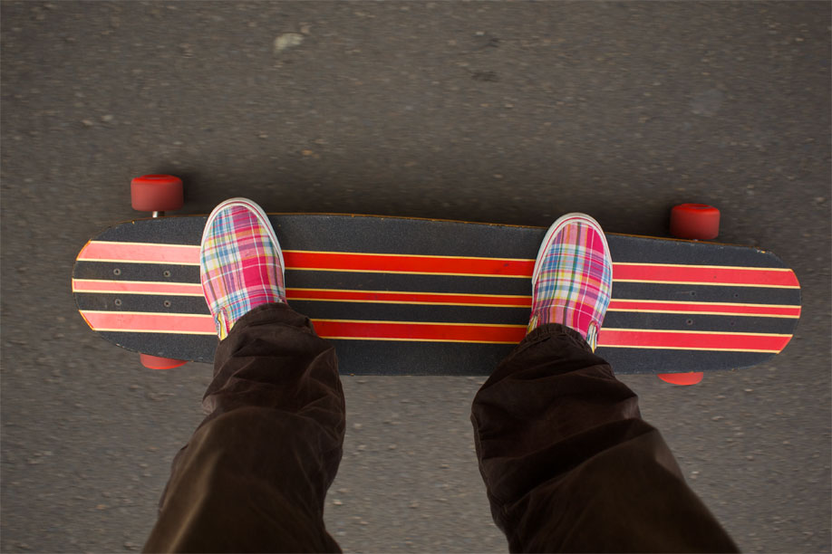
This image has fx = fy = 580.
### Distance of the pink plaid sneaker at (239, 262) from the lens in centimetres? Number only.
73.4

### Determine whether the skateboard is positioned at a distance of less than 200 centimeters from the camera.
Yep.

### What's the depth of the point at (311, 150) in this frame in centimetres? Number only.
77.7

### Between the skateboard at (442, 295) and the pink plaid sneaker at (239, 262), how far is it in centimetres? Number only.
26.2

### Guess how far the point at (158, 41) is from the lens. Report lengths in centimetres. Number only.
75.7

